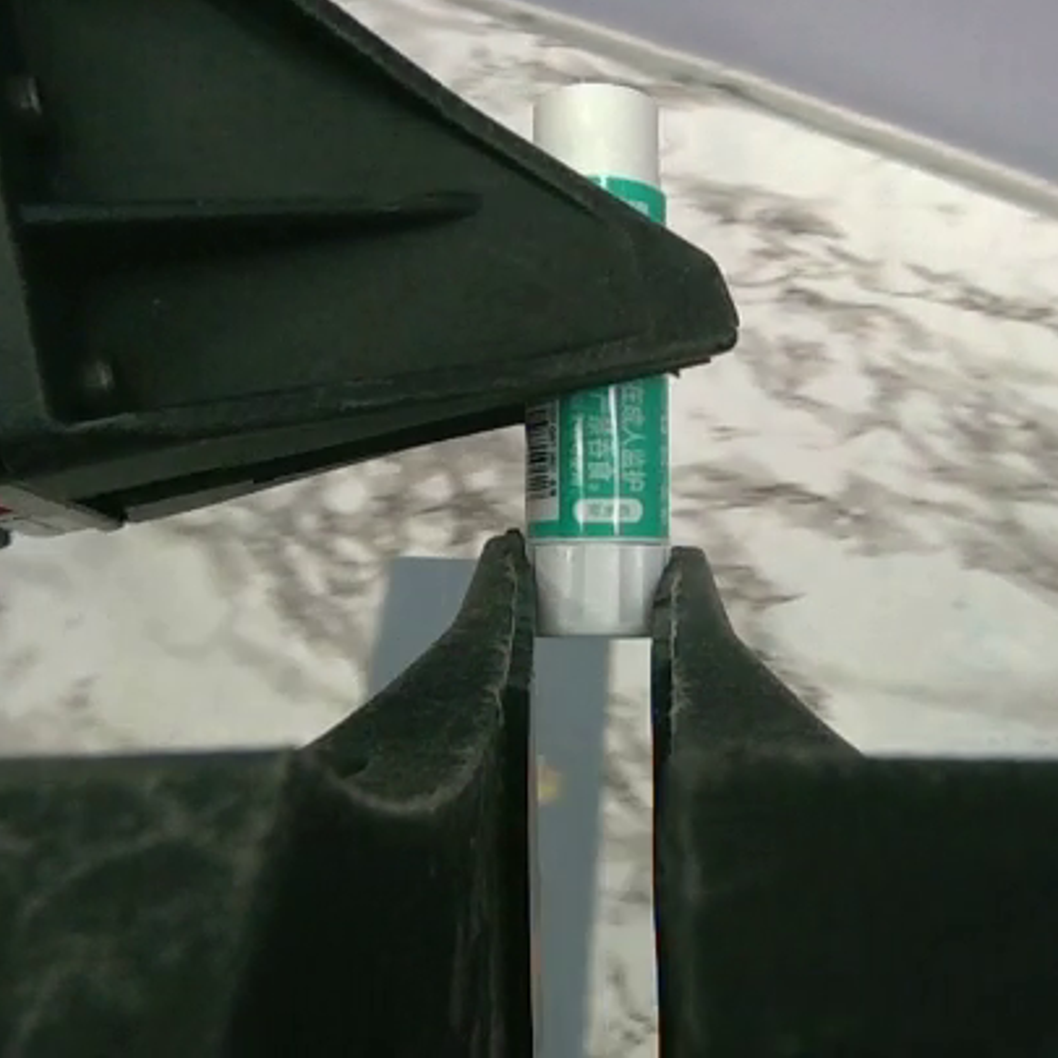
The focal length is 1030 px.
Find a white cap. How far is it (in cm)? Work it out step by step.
Pixel: (594, 129)
Opposite edges: (534, 134), (657, 134)
Size in the image = 657 - 534 = 123 px
Real size ≈ 1.7 cm
Distance from the camera = focal length * real size / size in the image = 1030 * 1.7 / 123 = 14.2 cm
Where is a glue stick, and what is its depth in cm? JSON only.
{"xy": [594, 442], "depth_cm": 13.3}
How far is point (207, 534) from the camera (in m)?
0.510
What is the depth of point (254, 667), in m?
0.472
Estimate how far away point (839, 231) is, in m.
0.594
